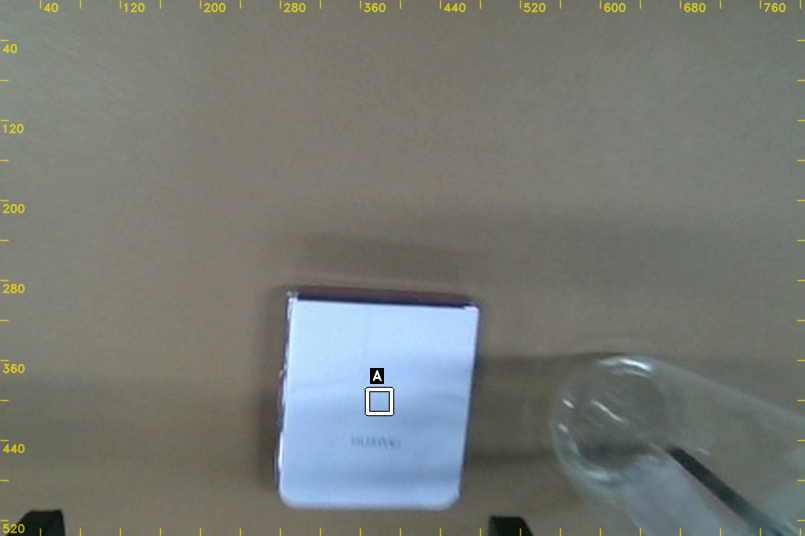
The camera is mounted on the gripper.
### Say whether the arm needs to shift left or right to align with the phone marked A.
From the hand's current position, the phone marked A is to the right.

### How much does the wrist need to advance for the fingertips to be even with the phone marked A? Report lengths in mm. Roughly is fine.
Measured along the approach axis, the fingertips are short of the phone marked A by 119mm.

